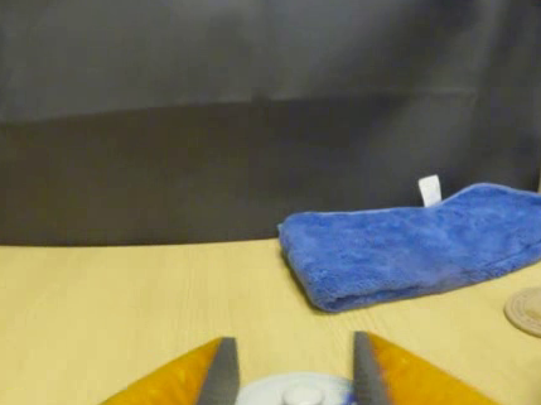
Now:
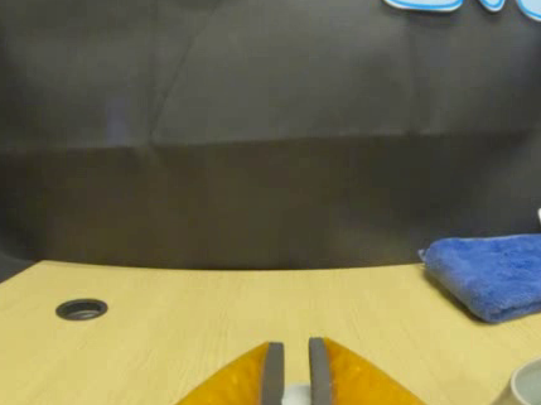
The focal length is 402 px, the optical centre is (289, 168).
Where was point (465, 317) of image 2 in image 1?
[304, 304]
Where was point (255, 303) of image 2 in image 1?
[95, 282]
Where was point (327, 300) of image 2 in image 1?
[167, 280]
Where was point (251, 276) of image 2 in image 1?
[102, 254]
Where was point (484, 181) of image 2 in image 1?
[349, 150]
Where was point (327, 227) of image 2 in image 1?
[175, 202]
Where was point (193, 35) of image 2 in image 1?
[40, 10]
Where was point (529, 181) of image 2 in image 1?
[407, 149]
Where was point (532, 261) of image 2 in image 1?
[394, 240]
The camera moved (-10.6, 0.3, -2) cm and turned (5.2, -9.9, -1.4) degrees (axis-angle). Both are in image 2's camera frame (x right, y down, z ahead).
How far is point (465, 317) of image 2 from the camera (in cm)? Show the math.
Match in image 1: (304, 304)
Lens distortion: too large to triangulate
Depth ≈ 34.9 cm
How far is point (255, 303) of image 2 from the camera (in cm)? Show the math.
Match in image 1: (95, 282)
Lens distortion: too large to triangulate
Depth ≈ 40.7 cm
